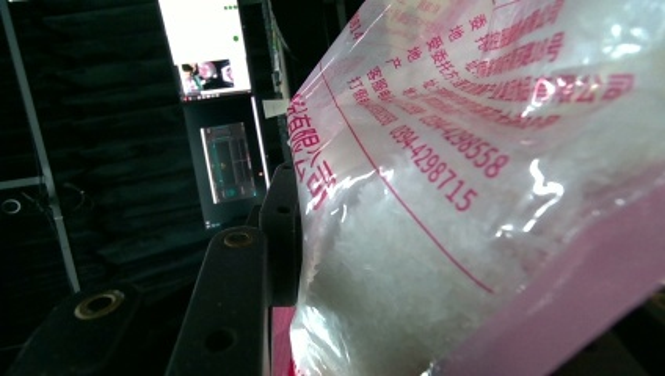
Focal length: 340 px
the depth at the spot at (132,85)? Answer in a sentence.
The spot at (132,85) sits 7 ft from the camera.
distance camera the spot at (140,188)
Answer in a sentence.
Along the camera's viewing axis, the spot at (140,188) is 7 ft out.
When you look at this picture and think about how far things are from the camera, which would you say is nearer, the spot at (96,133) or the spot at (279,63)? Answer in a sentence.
The spot at (96,133) and the spot at (279,63) differ in depth, and the closer of them is the spot at (279,63).
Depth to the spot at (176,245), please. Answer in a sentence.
Along the camera's viewing axis, the spot at (176,245) is 7 ft out.
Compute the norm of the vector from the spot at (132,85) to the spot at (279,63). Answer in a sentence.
The real-world distance between the spot at (132,85) and the spot at (279,63) is approximately 4 ft.
